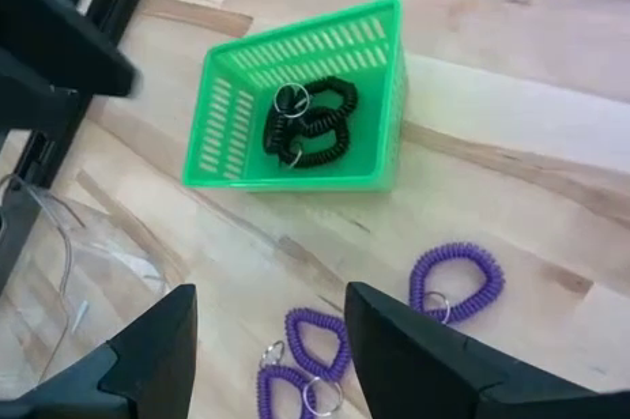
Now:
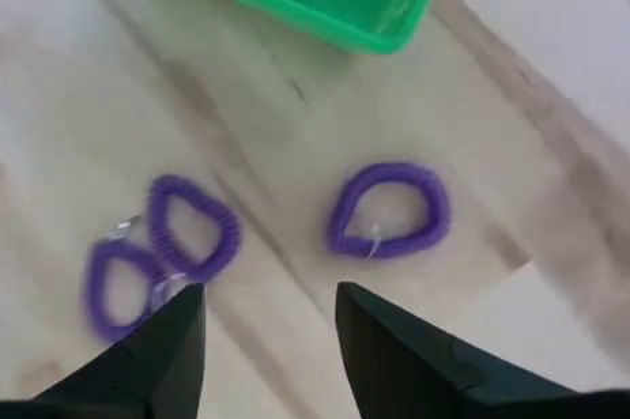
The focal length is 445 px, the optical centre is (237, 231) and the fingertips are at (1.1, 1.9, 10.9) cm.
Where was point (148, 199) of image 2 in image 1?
[286, 329]
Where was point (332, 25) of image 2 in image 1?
[350, 180]
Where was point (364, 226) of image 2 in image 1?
[440, 299]
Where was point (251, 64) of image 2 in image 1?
[326, 222]
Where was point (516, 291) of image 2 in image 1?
[594, 311]
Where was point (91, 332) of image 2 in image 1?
out of view
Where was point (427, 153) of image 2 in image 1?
[464, 231]
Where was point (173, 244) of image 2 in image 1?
[309, 356]
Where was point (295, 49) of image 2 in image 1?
[350, 203]
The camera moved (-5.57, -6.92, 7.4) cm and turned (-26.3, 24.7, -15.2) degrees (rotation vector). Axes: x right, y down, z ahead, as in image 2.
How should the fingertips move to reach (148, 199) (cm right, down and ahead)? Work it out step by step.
Same point in image 1: (286, 329)
Lens distortion: small
Corrected for the turn = (286, 329) rotated by (26.3, -24.7, 15.2) degrees = (87, 102)
Disparity in y = 102 - 199 = -97 px
Pixels from centre = 102 - 231 = -129 px
Depth = (focal length * move down - pixels from centre * move ahead) / disparity = (445 * (-6.92) - (-129) * 7.4) / (-97) = (-3079.4 - (-954.6)) / (-97) = -2124.8 / (-97) = 21.9 cm
Right of the camera = (x - centre x) * depth / focal length = (148 - 237) * 21.9 / 445 = -4.4 cm
Down from the camera = (y - centre y) * depth / focal length = (199 - 231) * 21.9 / 445 = -1.6 cm
Offset = (right, down, depth) - fingertips = (-4.4, -1.6, 21.9) - (1.1, 1.9, 10.9) = (-5.5, -3.5, 11.0) cm
If I closed now, would that point be between the fingertips? no
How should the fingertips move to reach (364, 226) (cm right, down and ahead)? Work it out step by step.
Same point in image 1: (440, 299)
Lens distortion: small
Corrected for the turn = (440, 299) rotated by (26.3, -24.7, 15.2) degrees = (240, 116)
Disparity in x = 240 - 364 = -124 px
Pixels from centre = 240 - 237 = 3 px
Depth = (focal length * move right - pixels from centre * move ahead) / disparity = (445 * (-5.57) - 3 * 7.4) / (-124) = (-2478.65 - 22.2) / (-124) = -2500.85 / (-124) = 20.2 cm
Right of the camera = (x - centre x) * depth / focal length = (364 - 237) * 20.2 / 445 = 5.8 cm
Down from the camera = (y - centre y) * depth / focal length = (226 - 231) * 20.2 / 445 = -0.2 cm
Offset = (right, down, depth) - fingertips = (5.8, -0.2, 20.2) - (1.1, 1.9, 10.9) = (4.7, -2.1, 9.3) cm
If I closed now, would that point be between the fingertips? no
